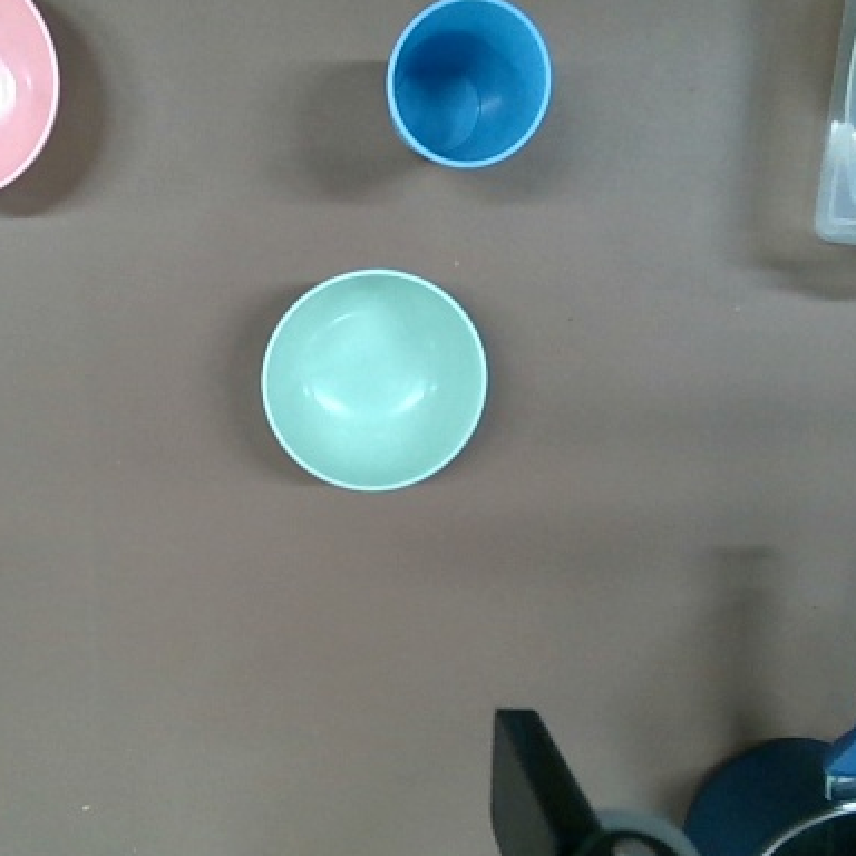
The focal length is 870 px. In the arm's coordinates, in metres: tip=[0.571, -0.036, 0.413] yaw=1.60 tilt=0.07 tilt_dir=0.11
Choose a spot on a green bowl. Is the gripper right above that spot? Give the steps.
Green bowl: at (375, 364)
Going straight down, the gripper lands at: (276, 397)
Gap right in the image ≈ 0.064 m
Gap up in the image ≈ 0.015 m
Image right, in the arm's axes = (cos(yaw), sin(yaw)) = (cos(1.60), sin(1.60)) = (-0.029, 1.000)
Image up, in the arm's axes = (-sin(yaw), cos(yaw)) = (-1.000, -0.029)
Move = gap right × image right + gap up × image up = 0.064 × (-0.029, 1.000) + 0.015 × (-1.000, -0.029) = (-0.017, 0.064) m
Goal = tip + move = (0.571, -0.036) + (-0.017, 0.064) = (0.554, 0.028) m
Distance to move = √((-0.017)² + 0.064²) = 0.066 m
Lined up (within 0.02 m)? 0.066 ≥ 0.02, so no
